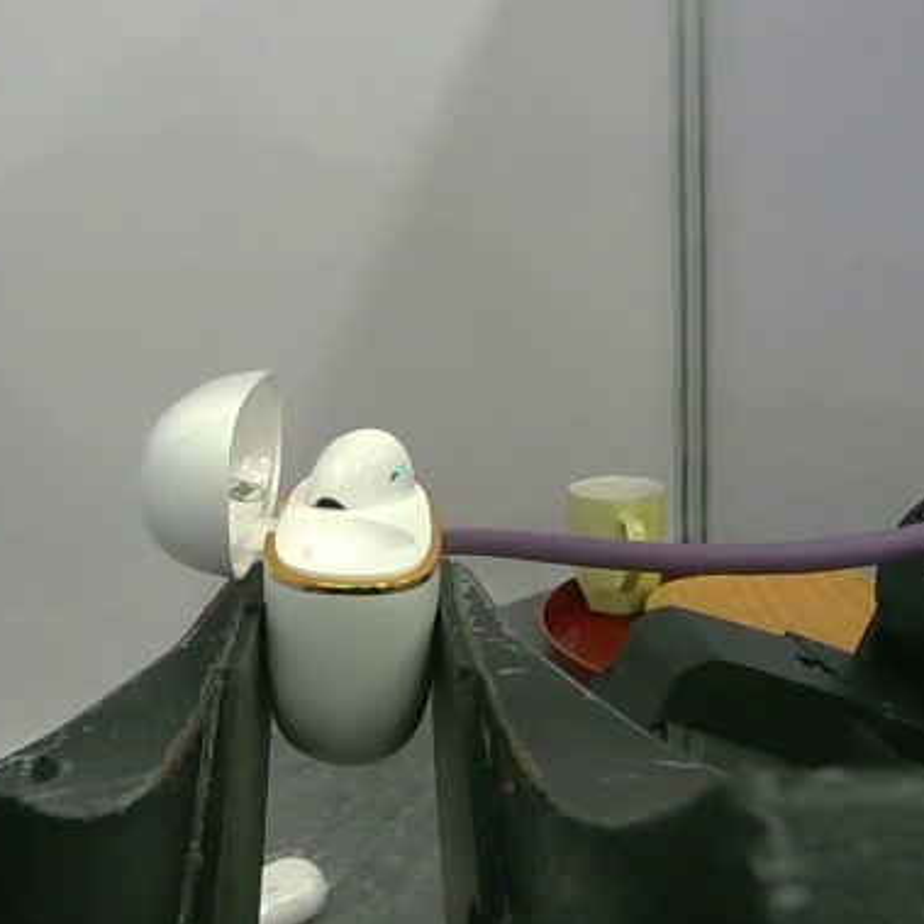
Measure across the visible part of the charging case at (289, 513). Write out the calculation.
Physical span ≈ 5.1 cm
Opposite edges: (205, 385), (422, 715)
Span in the image = √((422 - 205)² + (715 - 385)²) = 395 px
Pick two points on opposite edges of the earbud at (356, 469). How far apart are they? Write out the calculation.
Physical span ≈ 1.4 cm
Opposite edges: (313, 469), (413, 469)
Span in the image = 413 - 313 = 100 px
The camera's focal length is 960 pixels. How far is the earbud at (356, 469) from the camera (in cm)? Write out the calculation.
Distance from the camera = focal length × physical span / span in the image = 960 × 1.4 / 100 = 13.4 cm
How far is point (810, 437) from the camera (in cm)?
93.6
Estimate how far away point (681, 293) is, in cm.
101.8
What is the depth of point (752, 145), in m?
0.931
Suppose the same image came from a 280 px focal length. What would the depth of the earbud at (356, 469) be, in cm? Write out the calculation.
Distance from the camera = focal length × physical span / span in the image = 280 × 1.4 / 100 = 3.9 cm
